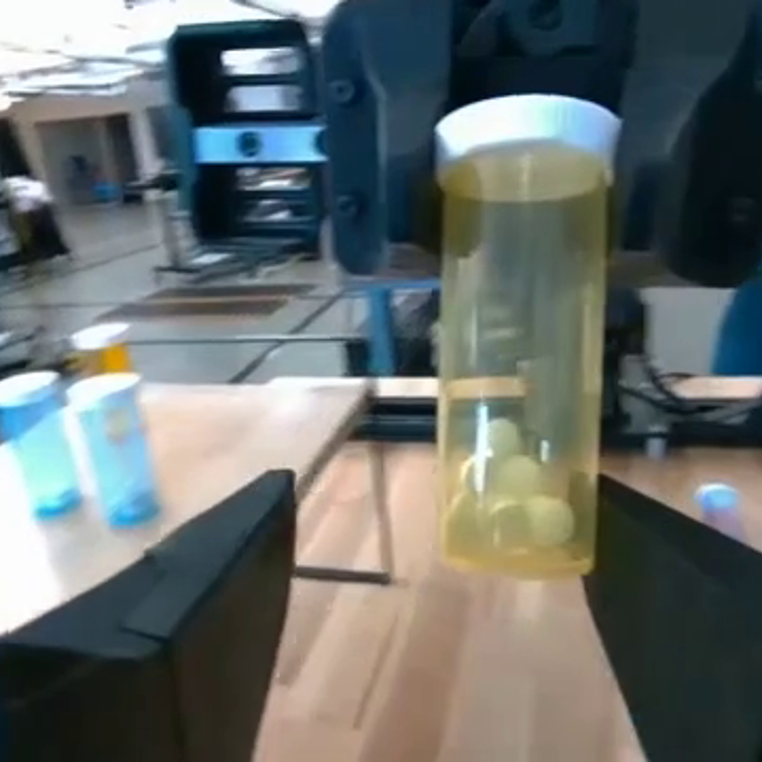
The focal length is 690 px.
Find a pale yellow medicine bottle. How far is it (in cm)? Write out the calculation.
Location: (525, 337)
Endpoints: (528, 96), (528, 576)
Span in the image = 576 - 96 = 480 px
Physical span ≈ 7.1 cm
Depth = focal length × physical span / span in the image = 690 × 7.1 / 480 = 10.2 cm
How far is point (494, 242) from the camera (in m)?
0.104
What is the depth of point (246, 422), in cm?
39.2
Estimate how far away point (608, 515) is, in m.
0.096
